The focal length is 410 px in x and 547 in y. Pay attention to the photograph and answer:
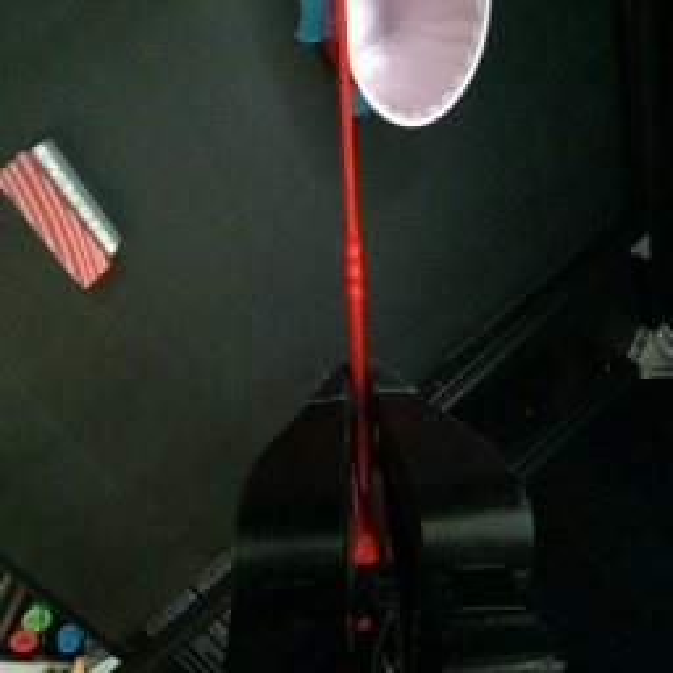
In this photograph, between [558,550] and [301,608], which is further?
[558,550]

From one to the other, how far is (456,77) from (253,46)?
156 mm

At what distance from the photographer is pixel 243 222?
356 mm

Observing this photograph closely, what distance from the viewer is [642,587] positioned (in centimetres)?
46.9

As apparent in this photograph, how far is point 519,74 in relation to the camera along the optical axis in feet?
1.310

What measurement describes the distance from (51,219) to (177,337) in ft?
0.384

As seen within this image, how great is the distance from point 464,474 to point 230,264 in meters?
0.316

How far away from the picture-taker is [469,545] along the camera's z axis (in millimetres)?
71

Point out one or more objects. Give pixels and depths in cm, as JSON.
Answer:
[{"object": "cup", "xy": [414, 53], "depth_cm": 30.5}]

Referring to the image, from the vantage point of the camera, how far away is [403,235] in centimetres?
41.2

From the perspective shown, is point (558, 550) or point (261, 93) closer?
point (261, 93)

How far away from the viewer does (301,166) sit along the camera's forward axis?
1.174ft

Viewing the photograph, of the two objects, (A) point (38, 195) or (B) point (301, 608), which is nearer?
(B) point (301, 608)

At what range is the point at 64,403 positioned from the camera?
13.89 inches

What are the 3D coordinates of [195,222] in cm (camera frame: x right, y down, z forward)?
(-11.9, -7.0, 34.3)

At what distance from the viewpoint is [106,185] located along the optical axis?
314mm

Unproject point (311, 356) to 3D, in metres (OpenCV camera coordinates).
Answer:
(-0.027, 0.017, 0.420)

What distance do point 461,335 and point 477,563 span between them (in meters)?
0.423
